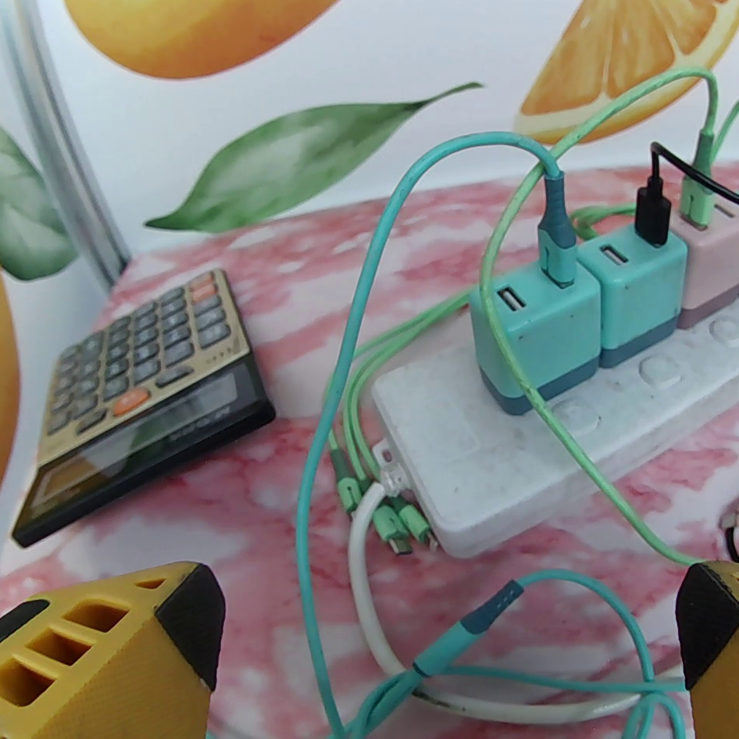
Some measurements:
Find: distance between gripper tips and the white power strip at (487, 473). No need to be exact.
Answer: roughly 3 inches
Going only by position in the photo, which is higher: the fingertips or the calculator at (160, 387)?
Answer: the calculator at (160, 387)
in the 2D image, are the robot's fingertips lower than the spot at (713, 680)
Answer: no
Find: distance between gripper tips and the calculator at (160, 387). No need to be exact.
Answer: roughly 8 inches
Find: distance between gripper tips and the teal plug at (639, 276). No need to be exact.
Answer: roughly 5 inches
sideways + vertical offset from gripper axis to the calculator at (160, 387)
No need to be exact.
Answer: left by 5 inches, down by 2 inches
